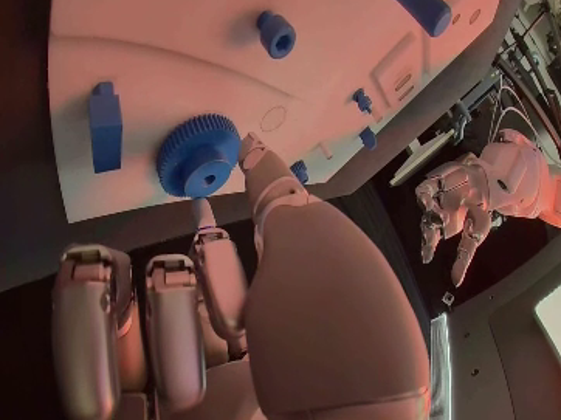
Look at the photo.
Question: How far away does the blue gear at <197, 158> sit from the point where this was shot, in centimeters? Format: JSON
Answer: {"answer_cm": 12.3}

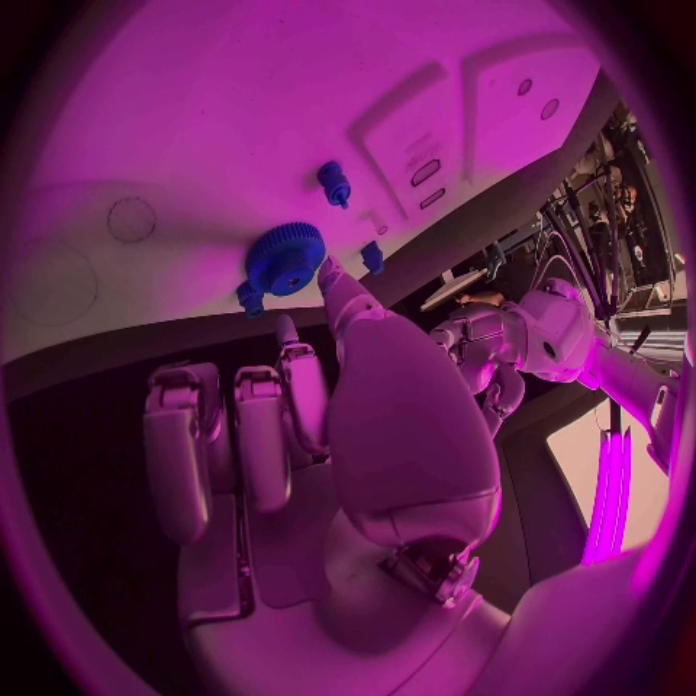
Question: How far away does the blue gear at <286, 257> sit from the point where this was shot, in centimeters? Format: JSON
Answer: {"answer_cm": 12.6}

